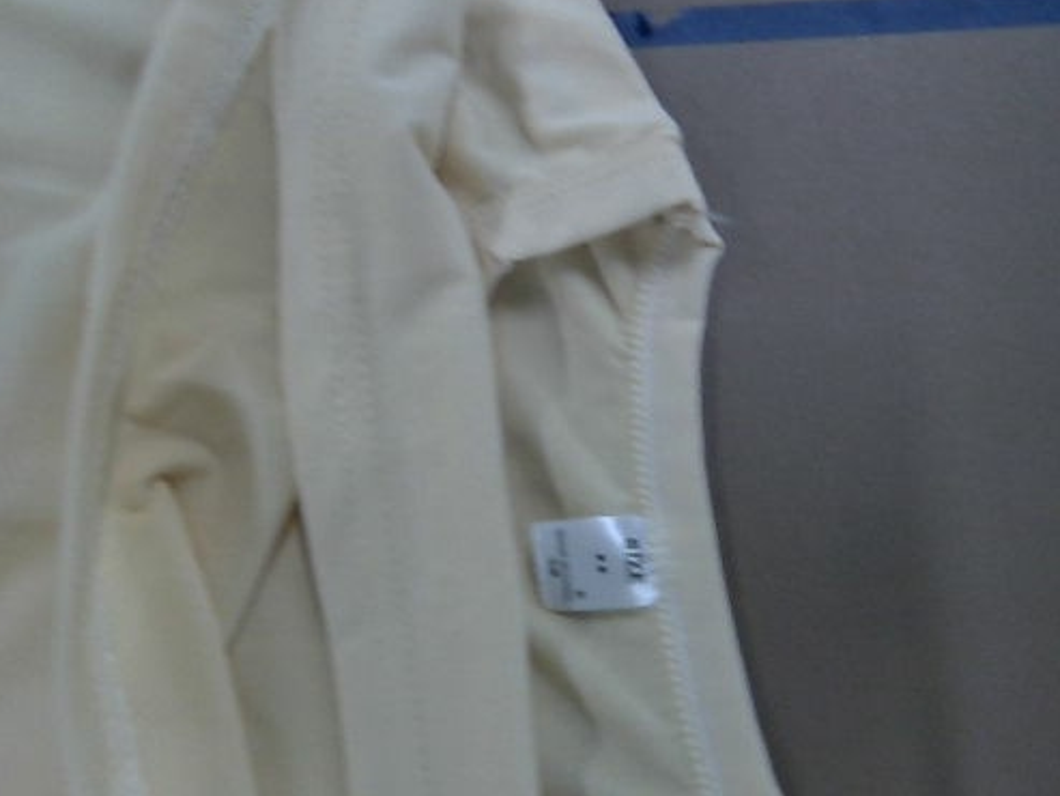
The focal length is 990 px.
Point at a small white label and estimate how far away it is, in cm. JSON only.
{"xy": [596, 566], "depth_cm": 22.1}
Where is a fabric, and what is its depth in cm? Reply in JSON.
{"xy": [289, 239], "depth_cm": 23.4}
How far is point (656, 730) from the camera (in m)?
0.216
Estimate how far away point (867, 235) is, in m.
0.237
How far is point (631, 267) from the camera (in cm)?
23.7
